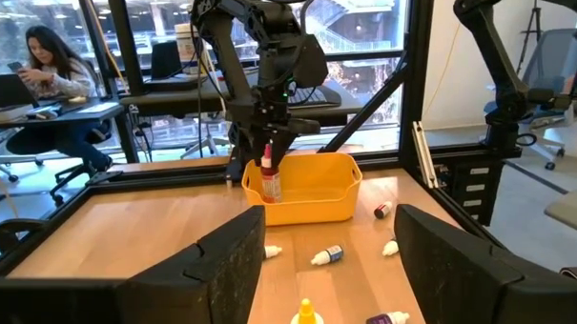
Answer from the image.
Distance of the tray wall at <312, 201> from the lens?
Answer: around 50.0 centimeters
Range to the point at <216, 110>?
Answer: around 99.5 centimeters
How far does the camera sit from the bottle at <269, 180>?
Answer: around 54.5 centimeters
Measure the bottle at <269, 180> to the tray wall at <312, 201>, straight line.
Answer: around 9.0 centimeters
